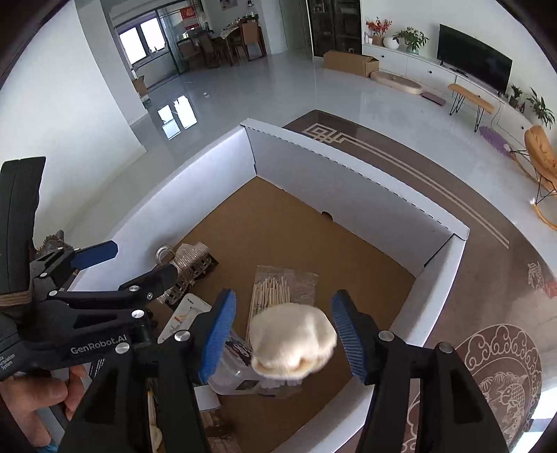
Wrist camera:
Between the point at (251, 272) and the point at (112, 190), which is at greater depth?

the point at (112, 190)

Between the point at (118, 123) and the point at (249, 419), which is at greater depth?

the point at (118, 123)

Between the point at (134, 266) and the point at (294, 404), which is at greater depth?

the point at (134, 266)

Any idea how far the point at (112, 190) is from the point at (266, 80)?

2101 millimeters

